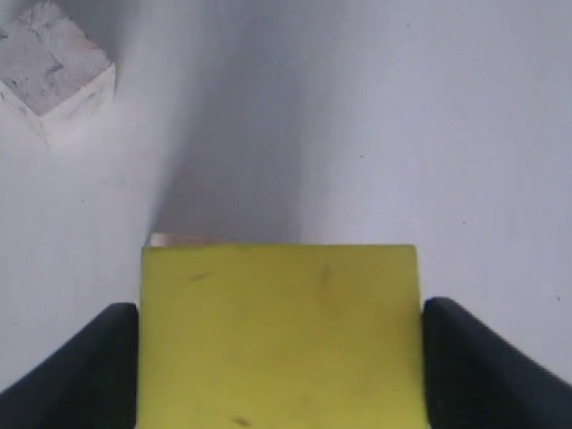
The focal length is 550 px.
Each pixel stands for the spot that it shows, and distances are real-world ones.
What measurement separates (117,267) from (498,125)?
23.6 cm

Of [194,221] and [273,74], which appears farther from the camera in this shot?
[273,74]

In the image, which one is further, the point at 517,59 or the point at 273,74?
the point at 517,59

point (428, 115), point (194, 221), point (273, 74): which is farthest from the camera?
point (428, 115)

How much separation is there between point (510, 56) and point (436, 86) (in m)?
0.06

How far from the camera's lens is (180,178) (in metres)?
0.27

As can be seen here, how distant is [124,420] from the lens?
0.347 ft

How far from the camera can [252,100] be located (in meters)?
0.29

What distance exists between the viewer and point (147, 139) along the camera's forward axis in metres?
0.27

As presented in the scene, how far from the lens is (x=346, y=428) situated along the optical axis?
0.398 feet

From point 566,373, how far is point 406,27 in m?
0.22

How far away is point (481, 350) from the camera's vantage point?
9.3 cm

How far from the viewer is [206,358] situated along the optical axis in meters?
0.12

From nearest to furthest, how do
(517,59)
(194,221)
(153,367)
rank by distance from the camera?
(153,367)
(194,221)
(517,59)

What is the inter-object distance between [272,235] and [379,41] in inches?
5.38

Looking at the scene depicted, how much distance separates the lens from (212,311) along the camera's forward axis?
122 mm

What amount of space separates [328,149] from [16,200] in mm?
157

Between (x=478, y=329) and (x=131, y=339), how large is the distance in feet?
0.22

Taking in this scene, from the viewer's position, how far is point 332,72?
31.0 centimetres

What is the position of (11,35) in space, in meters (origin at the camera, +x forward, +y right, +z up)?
(0.223, -0.113, 0.074)

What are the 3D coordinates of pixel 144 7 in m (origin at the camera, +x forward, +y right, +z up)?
(0.285, -0.075, 0.109)

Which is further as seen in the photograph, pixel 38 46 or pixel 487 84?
pixel 487 84

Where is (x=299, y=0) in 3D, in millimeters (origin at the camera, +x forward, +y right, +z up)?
(314, 8, 124)
